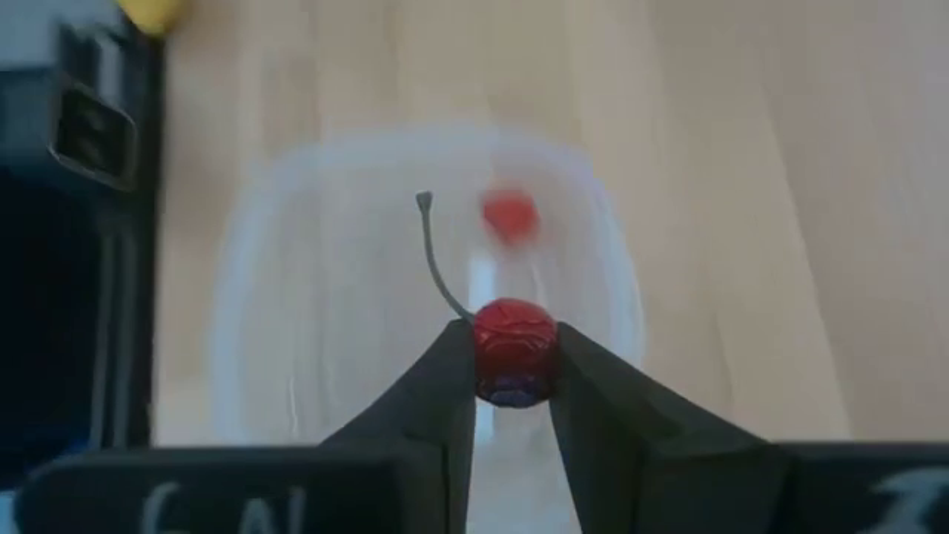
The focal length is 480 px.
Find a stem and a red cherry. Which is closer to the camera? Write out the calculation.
Stem: at (423, 199), depth ≈ 25.0 cm
Red cherry: at (515, 328), depth ≈ 9.9 cm
Comparison: 9.9 < 25.0
Closer to the camera: red cherry
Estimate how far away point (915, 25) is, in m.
0.239
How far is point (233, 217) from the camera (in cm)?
26.1
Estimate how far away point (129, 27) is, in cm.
28.1
